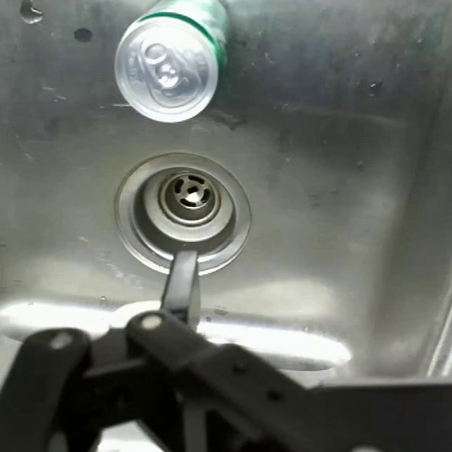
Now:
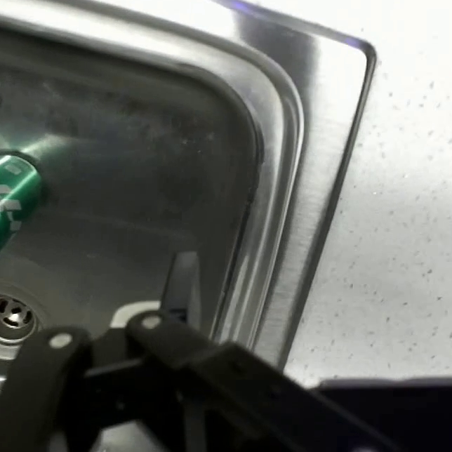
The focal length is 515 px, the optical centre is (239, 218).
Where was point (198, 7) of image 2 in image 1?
out of view
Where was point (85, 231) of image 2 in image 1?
[278, 79]
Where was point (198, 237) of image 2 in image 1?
[416, 71]
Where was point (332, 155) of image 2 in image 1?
out of view
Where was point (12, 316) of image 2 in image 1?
[190, 196]
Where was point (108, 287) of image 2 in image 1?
[305, 146]
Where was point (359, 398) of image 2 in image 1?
on the gripper
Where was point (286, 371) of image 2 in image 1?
out of view
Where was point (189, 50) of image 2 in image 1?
out of view
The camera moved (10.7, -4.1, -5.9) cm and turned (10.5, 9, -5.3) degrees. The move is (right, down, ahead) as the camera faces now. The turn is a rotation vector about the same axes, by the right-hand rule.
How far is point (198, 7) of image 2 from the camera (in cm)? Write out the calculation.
Match in image 1: out of view, so can't triangulate
Depth by eye ~ 27.1 cm
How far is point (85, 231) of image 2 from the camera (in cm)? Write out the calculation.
Match in image 1: (278, 79)
Lens distortion: small
With the camera's turn undone = (278, 79) rotated by (-10.5, -9, 5.3) degrees = (205, 177)
Parallax in x = 205 - 85 = 120 px
Pixels from centre = 205 - 239 = -34 px
Depth = (focal length * move right - pixels from centre * move ahead) / parallax = (515 * 10.7 - (-34) * (-5.9)) / 120 = (5510.5 - 200.6) / 120 = 5309.9 / 120 = 44.2 cm
